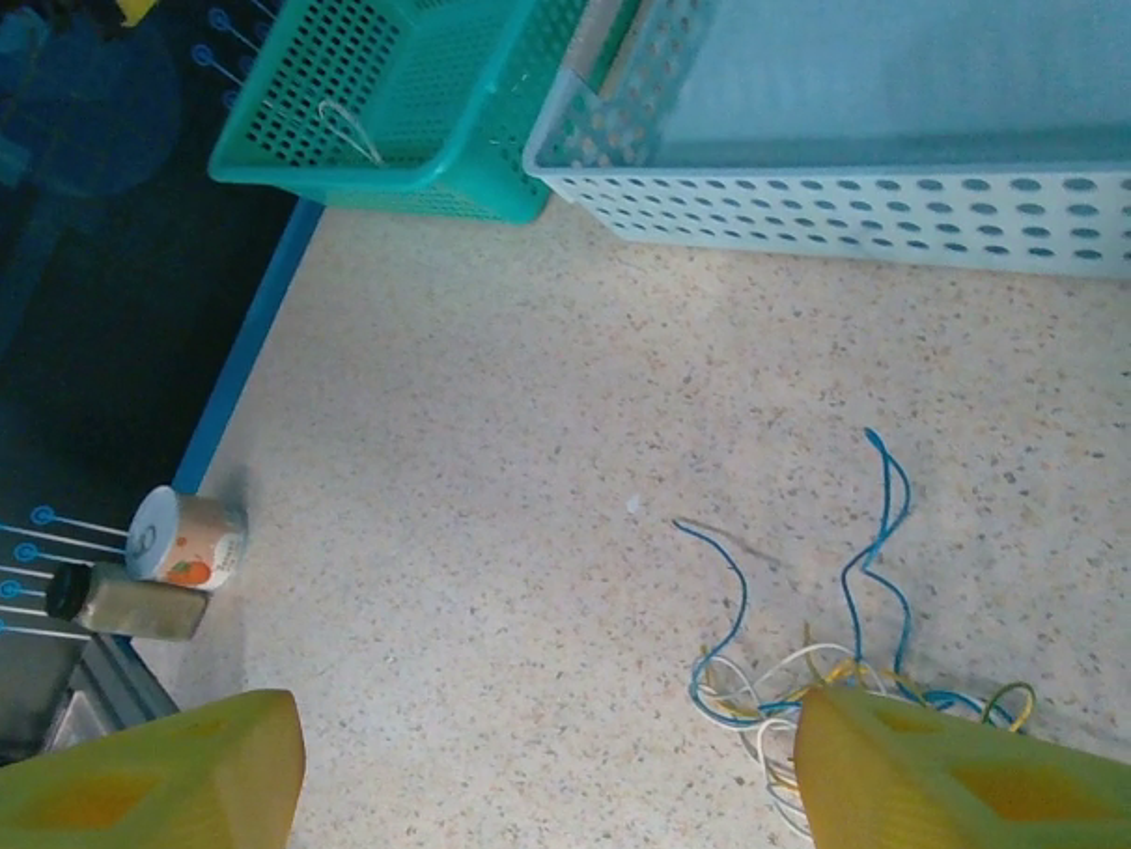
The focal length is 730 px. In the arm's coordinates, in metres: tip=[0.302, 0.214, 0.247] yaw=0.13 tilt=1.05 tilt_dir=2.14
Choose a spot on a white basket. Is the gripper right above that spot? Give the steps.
White basket: pixel (870, 196)
Going straight down, the gripper lands at: (931, 770)
Gap right in the picture: about 0.035 m (as if seen from straight overhead; perspective puts the point's pixel left of the landing spot)
Gap up in the picture: about 0.199 m
Picture right, in the arm's axes = (cos(yaw), sin(yaw)) = (cos(0.13), sin(0.13)) = (0.992, 0.130)
Picture up, in the arm's axes = (-sin(yaw), cos(yaw)) = (-0.130, 0.992)
Move = gap right * picture right + gap up * picture up = 0.035 * (0.992, 0.130) + 0.199 * (-0.130, 0.992) = (0.009, 0.202) m
New position = tip + move = (0.302, 0.214) + (0.009, 0.202) = (0.311, 0.416) m
Length of the move = sqrt(0.009^2 + 0.202^2) = 0.202 m
Lined up (within 0.02 m)? 0.202 >= 0.02, so no
